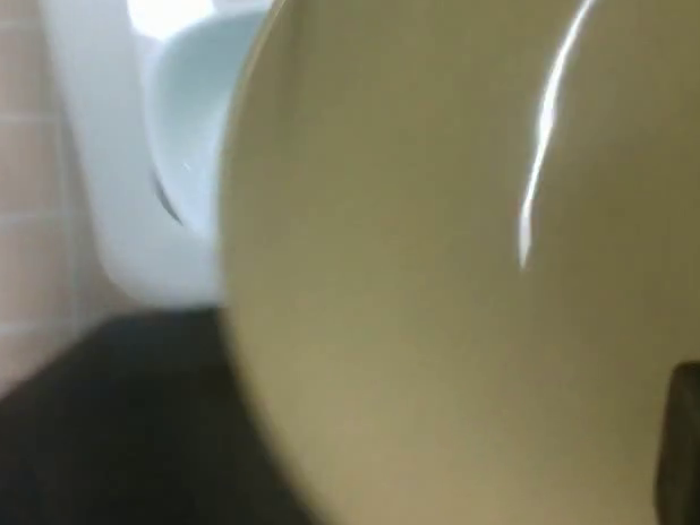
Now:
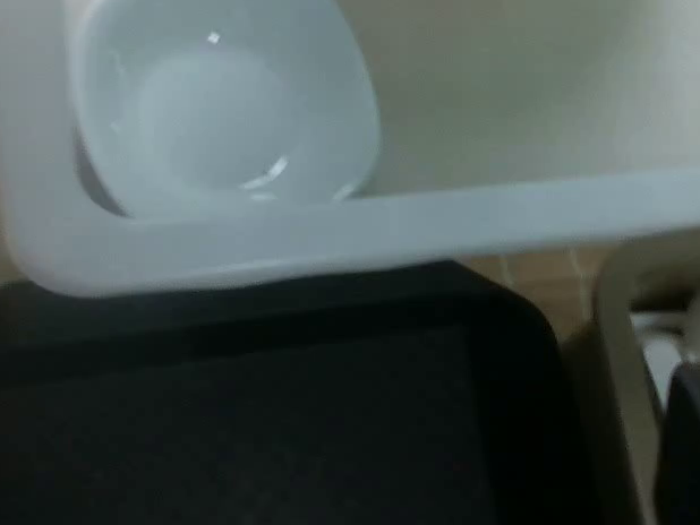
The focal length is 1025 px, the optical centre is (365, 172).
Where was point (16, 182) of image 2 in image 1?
[113, 214]
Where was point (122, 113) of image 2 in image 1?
[199, 145]
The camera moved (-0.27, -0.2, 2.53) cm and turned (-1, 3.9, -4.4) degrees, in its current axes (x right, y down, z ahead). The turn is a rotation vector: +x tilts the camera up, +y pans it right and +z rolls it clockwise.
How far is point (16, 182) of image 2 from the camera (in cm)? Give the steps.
Match in image 1: (113, 214)
Lens distortion: small
Corrected for the turn = (113, 214) rotated by (1, -3.9, 4.4) degrees = (36, 174)
Disparity in x = 36 - 16 = 20 px
Pixels from centre = 36 - 365 = -329 px
Depth = (focal length * move right - pixels from centre * move ahead) / disparity = (1025 * (-0.27) - (-329) * 2.53) / 20 = (-276.75 - (-832.37)) / 20 = 555.62 / 20 = 27.8 cm
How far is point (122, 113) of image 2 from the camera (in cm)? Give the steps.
Match in image 1: (199, 145)
Lens distortion: small
Corrected for the turn = (199, 145) rotated by (1, -3.9, 4.4) degrees = (130, 111)
Disparity in x = 130 - 122 = 8 px, too small to triangulate
Depth by eye ~ 43.3 cm
